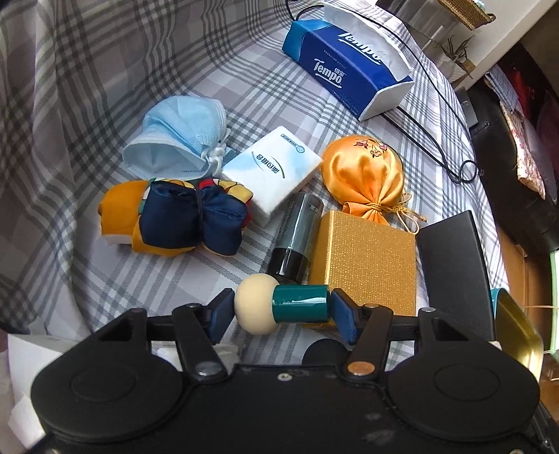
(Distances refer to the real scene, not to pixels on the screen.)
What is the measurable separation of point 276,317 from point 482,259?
0.20m

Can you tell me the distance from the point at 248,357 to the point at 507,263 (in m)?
1.50

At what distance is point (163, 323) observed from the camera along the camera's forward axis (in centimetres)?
9.0

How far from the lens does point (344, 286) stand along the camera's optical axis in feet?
0.57

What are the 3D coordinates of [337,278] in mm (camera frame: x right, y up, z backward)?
(34, -32, -173)

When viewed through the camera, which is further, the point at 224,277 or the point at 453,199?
the point at 453,199

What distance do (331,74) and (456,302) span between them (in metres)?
0.30

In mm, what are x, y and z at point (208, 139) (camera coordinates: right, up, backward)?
(-57, 66, -178)

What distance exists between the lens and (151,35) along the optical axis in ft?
0.52

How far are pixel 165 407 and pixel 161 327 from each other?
5.2 centimetres

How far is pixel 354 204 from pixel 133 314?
0.18m

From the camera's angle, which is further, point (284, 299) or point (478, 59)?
point (478, 59)

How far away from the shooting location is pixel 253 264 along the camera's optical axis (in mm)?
193

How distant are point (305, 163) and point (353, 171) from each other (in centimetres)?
4.1

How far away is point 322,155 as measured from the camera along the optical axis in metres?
0.23

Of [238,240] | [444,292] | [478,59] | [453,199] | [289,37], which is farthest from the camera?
[478,59]

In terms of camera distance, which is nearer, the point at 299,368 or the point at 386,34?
the point at 299,368

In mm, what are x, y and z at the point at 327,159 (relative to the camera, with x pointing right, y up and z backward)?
(35, 61, -221)

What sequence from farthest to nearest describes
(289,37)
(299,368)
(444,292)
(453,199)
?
1. (453,199)
2. (289,37)
3. (444,292)
4. (299,368)

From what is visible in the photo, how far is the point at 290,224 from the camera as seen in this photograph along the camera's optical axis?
0.19 meters

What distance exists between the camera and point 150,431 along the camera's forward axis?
0.116 ft

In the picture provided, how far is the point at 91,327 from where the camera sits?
136 millimetres

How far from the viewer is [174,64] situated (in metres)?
0.21
